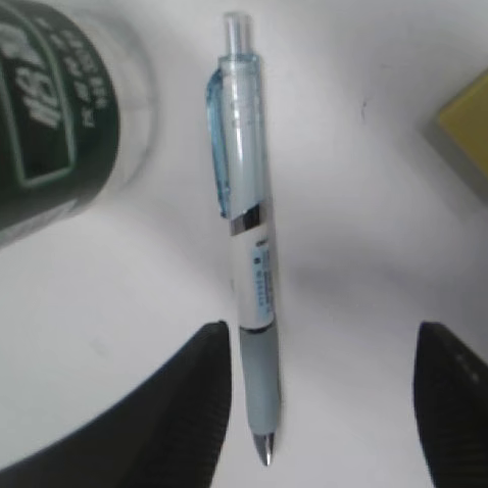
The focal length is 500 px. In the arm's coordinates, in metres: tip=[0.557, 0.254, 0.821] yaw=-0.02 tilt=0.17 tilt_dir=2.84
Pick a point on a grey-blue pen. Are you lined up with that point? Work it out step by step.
Grey-blue pen: pixel (235, 115)
Where the gripper would land: (339, 283)
Offset right in the image ≈ -0.031 m
Offset up in the image ≈ 0.051 m
Image right, in the arm's axes = (cos(yaw), sin(yaw)) = (cos(-0.02), sin(-0.02)) = (1.000, -0.020)
Image up, in the arm's axes = (-sin(yaw), cos(yaw)) = (0.020, 1.000)
Move = offset right · image right + offset up · image up = -0.031 · (1.000, -0.020) + 0.051 · (0.020, 1.000) = (-0.030, 0.052) m
New position = tip + move = (0.557, 0.254) + (-0.030, 0.052) = (0.527, 0.306) m
Length of the move = √((-0.030)² + 0.052²) = 0.060 m
Lined up (within 0.02 m)? 0.060 ≥ 0.02, so no
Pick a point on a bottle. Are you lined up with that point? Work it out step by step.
Bottle: pixel (69, 102)
Where the gripper would land: (339, 283)
Offset right in the image ≈ -0.054 m
Offset up in the image ≈ 0.058 m
Image right, in the arm's axes = (cos(yaw), sin(yaw)) = (cos(-0.02), sin(-0.02)) = (1.000, -0.020)
Image up, in the arm's axes = (-sin(yaw), cos(yaw)) = (0.020, 1.000)
Move = offset right · image right + offset up · image up = -0.054 · (1.000, -0.020) + 0.058 · (0.020, 1.000) = (-0.053, 0.059) m
New position = tip + move = (0.557, 0.254) + (-0.053, 0.059) = (0.504, 0.313) m
Length of the move = √((-0.053)² + 0.059²) = 0.079 m
Lined up (within 0.02 m)? 0.079 ≥ 0.02, so no
